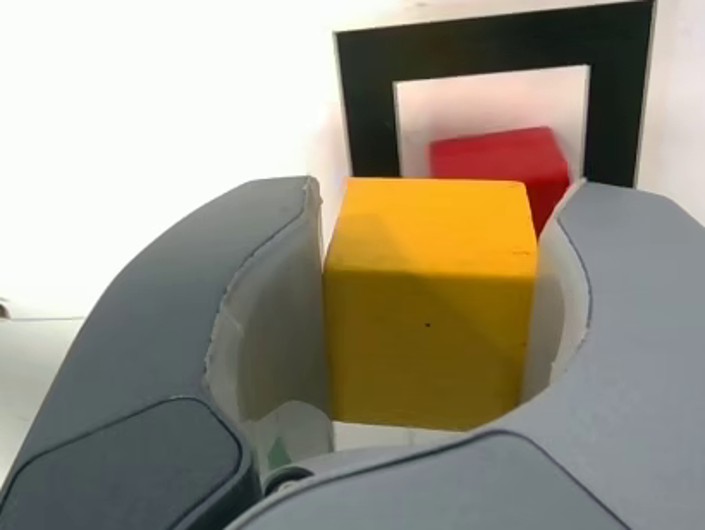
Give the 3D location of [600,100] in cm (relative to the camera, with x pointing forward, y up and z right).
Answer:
(22.0, 5.3, 8.0)

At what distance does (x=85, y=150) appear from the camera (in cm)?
24.3

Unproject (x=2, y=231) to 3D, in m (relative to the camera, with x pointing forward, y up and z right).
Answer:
(0.266, 0.014, -0.143)

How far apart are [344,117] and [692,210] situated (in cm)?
12.5

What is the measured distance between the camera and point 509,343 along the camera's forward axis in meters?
0.127

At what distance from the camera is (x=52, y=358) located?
30.2 centimetres

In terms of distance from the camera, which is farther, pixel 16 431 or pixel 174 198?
pixel 16 431

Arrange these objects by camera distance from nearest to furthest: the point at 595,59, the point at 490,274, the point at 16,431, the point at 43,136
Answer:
the point at 490,274 < the point at 595,59 < the point at 43,136 < the point at 16,431

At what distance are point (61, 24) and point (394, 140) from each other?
120mm

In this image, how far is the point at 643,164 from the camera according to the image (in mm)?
231

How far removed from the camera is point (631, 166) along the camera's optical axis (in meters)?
0.232

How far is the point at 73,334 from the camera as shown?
293mm

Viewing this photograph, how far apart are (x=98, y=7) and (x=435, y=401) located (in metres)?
0.170

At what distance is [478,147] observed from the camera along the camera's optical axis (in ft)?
0.729

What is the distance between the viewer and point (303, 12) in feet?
0.694

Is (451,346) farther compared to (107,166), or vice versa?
(107,166)

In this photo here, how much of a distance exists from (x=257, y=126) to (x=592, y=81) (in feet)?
0.367

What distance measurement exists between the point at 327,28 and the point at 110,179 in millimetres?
101

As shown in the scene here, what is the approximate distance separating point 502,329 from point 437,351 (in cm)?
1.3

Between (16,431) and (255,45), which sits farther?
(16,431)

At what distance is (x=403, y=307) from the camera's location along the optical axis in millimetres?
126

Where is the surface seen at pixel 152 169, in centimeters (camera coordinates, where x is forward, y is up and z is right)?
(24.6, 3.6, -7.5)

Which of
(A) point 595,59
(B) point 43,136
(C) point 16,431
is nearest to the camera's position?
(A) point 595,59
